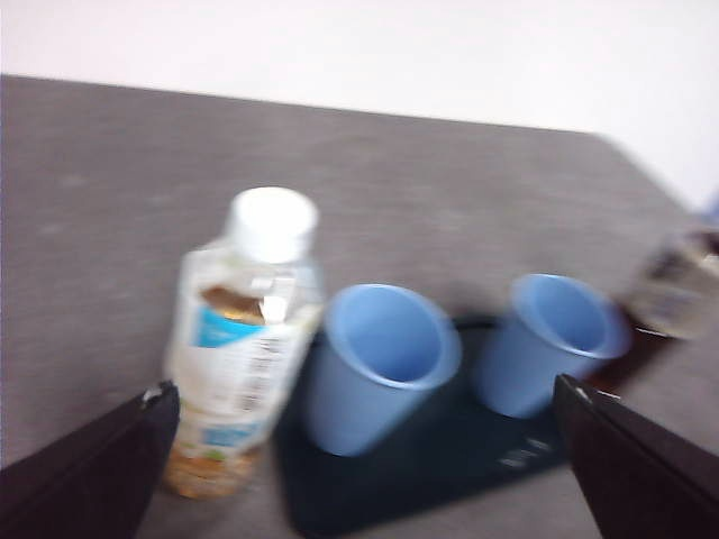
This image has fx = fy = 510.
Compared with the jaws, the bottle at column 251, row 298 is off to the left.
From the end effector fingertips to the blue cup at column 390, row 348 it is 25.2 centimeters.
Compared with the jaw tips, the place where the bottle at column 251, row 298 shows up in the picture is higher.
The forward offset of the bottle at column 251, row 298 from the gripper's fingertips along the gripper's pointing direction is 7.8 centimeters.
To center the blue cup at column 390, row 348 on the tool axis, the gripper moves 1.5 centimeters to the right and 11.3 centimeters down.
